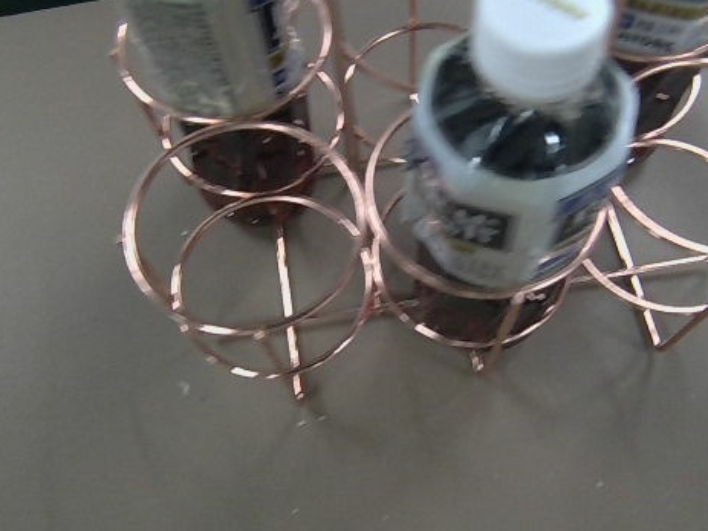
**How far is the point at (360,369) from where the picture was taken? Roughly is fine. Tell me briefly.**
35cm.

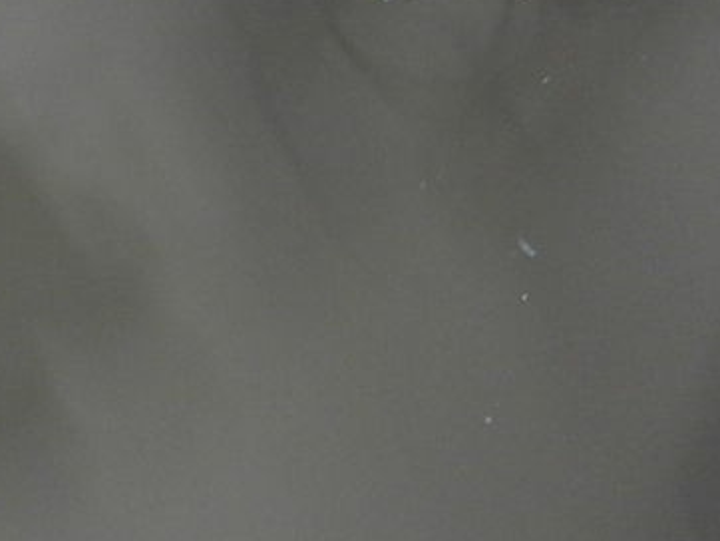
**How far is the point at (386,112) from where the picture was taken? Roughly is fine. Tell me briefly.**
41cm.

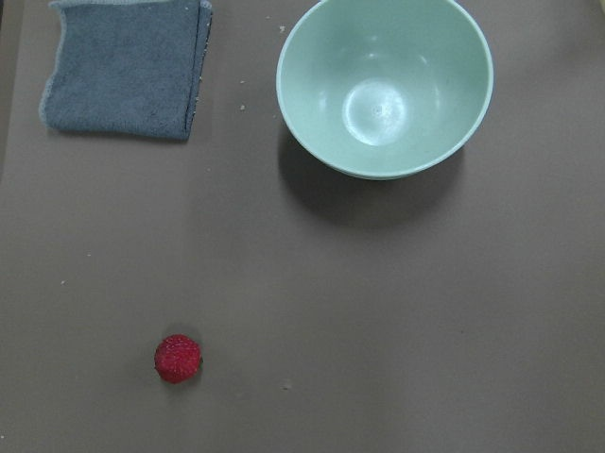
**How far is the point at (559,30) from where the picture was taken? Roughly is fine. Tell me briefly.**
33cm.

